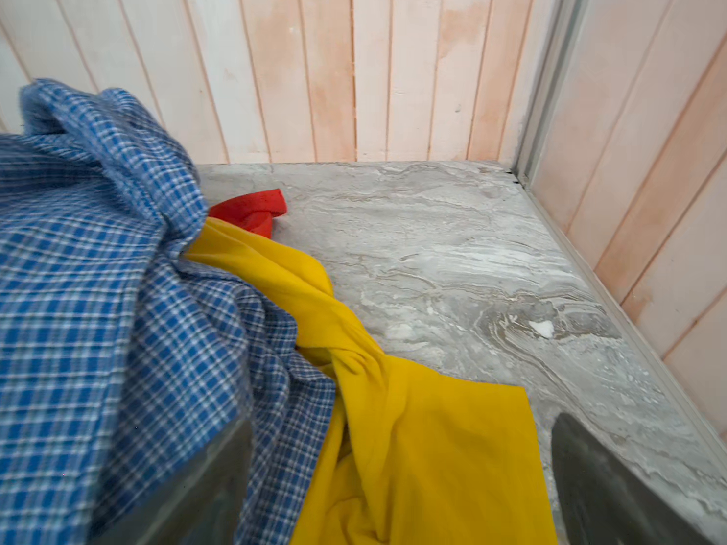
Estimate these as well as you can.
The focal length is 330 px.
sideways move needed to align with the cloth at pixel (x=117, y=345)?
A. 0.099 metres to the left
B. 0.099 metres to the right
A. 0.099 metres to the left
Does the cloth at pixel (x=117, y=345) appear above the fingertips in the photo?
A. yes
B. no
A. yes
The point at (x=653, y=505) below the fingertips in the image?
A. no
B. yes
B. yes
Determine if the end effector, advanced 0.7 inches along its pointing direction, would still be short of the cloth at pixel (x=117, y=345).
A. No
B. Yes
B. Yes
